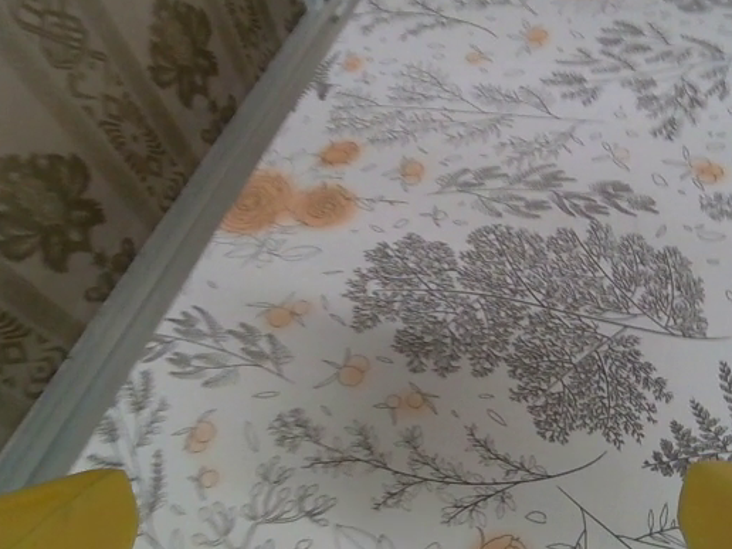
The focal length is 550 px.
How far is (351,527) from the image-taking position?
0.201 metres

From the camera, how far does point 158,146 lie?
37.1 cm

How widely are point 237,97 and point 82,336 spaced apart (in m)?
0.211

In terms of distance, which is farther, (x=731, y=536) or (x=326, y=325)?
(x=326, y=325)

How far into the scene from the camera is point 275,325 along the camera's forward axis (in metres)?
0.258

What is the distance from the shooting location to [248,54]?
0.435 meters

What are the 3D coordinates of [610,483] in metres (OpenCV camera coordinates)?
(0.088, 0.075, 0.191)

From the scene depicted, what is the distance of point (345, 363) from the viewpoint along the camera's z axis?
239mm

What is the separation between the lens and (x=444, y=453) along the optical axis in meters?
0.209

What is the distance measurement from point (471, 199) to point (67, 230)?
22.6 cm

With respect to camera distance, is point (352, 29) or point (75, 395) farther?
point (352, 29)

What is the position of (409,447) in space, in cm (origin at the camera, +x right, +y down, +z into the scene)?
(1.7, 6.8, 21.3)

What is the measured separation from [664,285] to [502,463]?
0.105 m

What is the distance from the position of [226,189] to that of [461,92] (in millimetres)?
149

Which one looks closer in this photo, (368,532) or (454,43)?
(368,532)

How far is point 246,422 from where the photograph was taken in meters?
0.234

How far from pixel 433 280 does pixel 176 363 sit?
12.4 centimetres

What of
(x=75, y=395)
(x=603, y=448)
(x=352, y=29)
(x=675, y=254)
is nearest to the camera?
(x=603, y=448)

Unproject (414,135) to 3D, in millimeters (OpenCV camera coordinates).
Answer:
(28, -78, 312)

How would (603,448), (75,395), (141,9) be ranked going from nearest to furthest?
(603,448) → (75,395) → (141,9)

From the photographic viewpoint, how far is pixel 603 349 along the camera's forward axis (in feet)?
0.720

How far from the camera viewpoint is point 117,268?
14.00 inches

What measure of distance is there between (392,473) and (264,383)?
6.9cm
